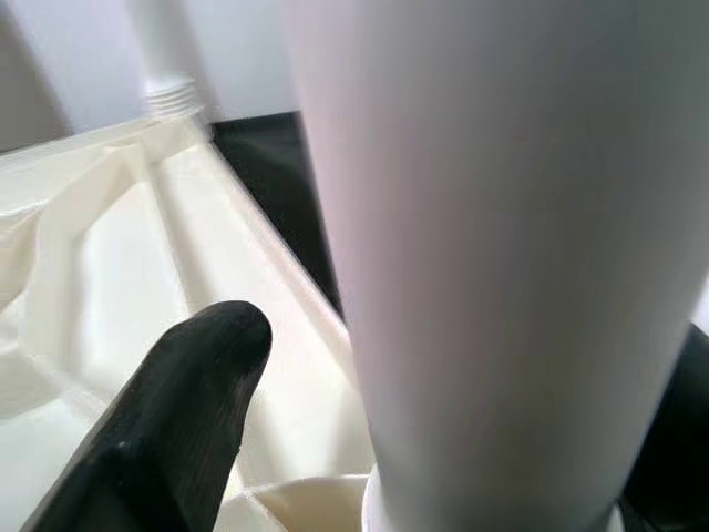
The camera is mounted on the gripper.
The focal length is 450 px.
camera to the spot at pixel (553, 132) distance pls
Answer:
Estimated at 0.034 m.
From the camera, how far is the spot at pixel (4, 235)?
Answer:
Somewhere near 0.318 m.
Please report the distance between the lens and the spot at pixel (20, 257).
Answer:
It's roughly 0.293 m from the lens.
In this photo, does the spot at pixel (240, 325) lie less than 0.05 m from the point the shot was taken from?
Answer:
Nope.
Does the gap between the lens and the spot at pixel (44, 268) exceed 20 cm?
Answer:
Yep.
